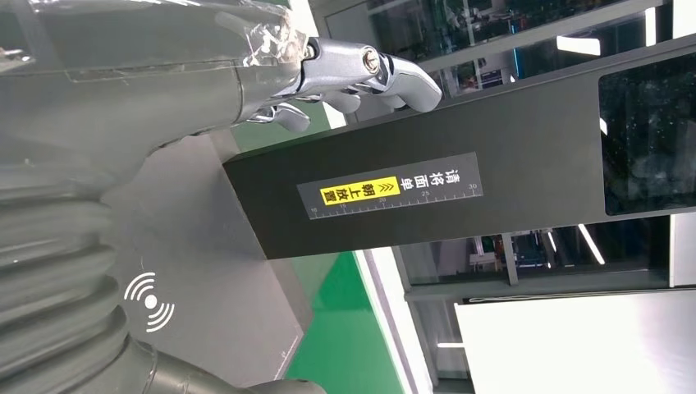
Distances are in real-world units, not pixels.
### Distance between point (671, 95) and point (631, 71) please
~3.7 cm

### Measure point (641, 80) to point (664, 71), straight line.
~1.5 cm

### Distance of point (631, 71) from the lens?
~27.8 cm

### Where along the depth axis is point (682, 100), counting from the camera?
~27.6 cm

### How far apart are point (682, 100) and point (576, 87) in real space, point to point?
~7.6 cm

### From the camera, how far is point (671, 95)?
~27.7 cm

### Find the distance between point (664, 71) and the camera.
~27.2 cm

